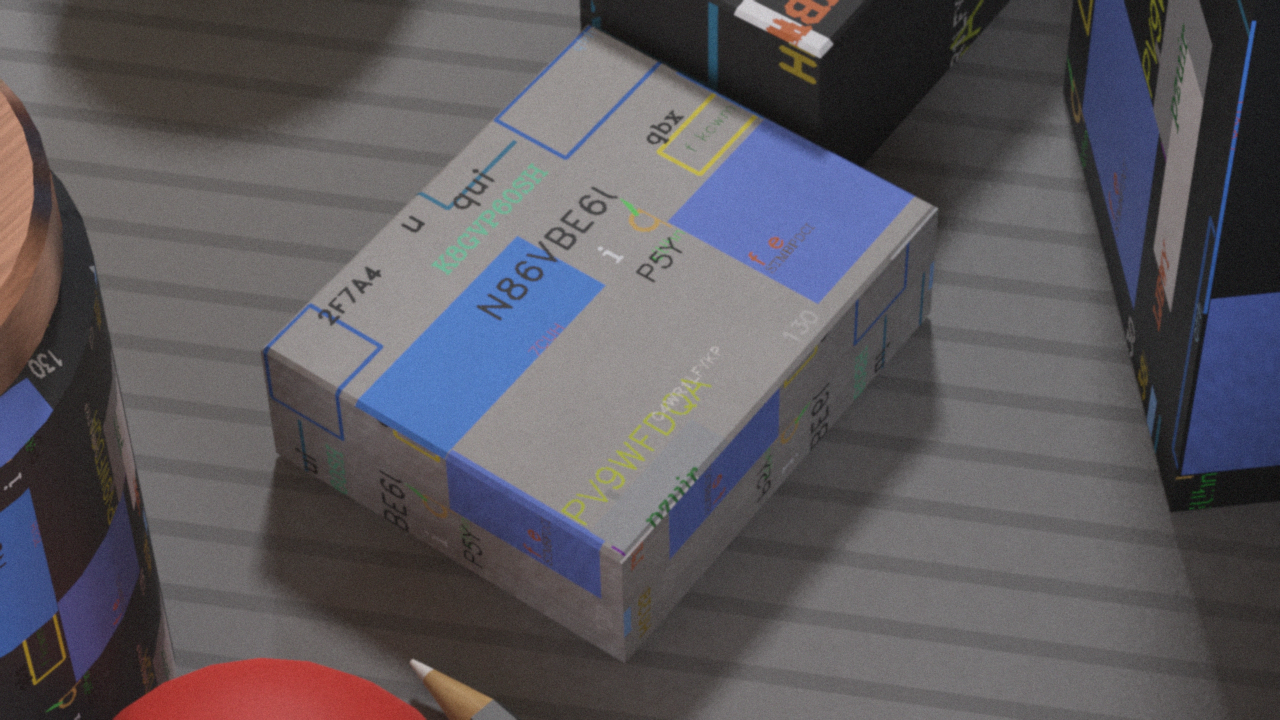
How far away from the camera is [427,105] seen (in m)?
0.636

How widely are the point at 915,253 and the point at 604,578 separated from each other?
7.8cm

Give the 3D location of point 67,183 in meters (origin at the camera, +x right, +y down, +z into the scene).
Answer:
(-0.097, -0.030, 0.626)

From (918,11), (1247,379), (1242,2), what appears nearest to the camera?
(1242,2)

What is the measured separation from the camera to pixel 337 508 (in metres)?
0.584

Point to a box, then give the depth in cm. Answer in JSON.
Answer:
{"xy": [602, 337], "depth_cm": 56.9}

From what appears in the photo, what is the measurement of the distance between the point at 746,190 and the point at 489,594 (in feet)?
0.249

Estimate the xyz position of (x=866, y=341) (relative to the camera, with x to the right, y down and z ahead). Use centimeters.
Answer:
(3.6, -0.3, 58.6)

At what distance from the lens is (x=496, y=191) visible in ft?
1.926

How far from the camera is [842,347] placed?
57.8cm

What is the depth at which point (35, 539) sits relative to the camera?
480 mm

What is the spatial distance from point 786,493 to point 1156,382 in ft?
0.198

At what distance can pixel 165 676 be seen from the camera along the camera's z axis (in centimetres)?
54.4

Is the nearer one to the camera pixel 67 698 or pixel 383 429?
pixel 67 698

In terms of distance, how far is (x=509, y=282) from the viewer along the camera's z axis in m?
0.576

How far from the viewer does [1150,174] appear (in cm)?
56.9

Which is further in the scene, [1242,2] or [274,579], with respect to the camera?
[274,579]

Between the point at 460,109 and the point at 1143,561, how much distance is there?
145 mm
